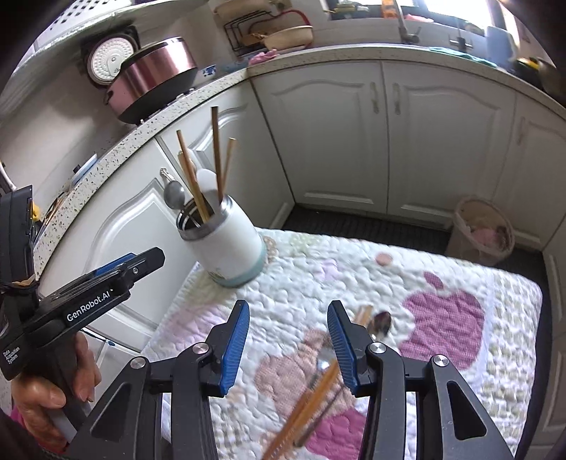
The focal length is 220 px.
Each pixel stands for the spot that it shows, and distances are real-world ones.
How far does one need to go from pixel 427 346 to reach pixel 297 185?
2.995 feet

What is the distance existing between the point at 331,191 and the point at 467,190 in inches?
23.60

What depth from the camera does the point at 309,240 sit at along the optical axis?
346 millimetres

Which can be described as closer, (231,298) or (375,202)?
(231,298)

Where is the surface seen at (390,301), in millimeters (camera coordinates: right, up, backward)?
(135, -64, -253)

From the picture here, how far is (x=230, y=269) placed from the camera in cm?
30.7

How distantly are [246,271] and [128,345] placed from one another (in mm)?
417

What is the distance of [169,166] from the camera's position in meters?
0.46

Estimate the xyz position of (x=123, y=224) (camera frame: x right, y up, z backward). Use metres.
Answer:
(-0.355, 0.058, -0.382)

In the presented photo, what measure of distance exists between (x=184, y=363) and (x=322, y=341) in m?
0.21

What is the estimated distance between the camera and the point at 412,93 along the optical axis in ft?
1.43

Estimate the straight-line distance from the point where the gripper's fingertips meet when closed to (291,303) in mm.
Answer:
168

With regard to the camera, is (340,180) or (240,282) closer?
(240,282)

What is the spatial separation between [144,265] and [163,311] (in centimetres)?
45.1

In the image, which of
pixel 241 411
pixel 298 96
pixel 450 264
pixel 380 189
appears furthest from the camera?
pixel 380 189

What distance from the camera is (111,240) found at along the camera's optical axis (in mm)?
362

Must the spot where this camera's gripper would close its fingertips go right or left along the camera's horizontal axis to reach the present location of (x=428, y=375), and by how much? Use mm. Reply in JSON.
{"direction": "right", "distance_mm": 52}

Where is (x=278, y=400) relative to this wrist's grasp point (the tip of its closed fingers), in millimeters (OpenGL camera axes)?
(-9, -141, -88)

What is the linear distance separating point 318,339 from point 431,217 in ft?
2.68

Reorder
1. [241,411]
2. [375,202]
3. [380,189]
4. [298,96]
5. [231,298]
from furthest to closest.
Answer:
[375,202] → [380,189] → [298,96] → [231,298] → [241,411]

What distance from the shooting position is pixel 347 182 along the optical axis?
2.810 ft

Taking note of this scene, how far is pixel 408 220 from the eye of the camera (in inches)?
34.08

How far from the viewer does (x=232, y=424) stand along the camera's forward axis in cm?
20.7

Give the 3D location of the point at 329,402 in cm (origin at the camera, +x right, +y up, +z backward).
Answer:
(5.1, -17.2, -20.2)

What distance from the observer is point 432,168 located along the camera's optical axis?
1.999 ft

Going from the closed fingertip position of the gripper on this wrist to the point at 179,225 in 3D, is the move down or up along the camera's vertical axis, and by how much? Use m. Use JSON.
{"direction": "up", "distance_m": 0.071}

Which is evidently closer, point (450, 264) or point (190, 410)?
point (190, 410)
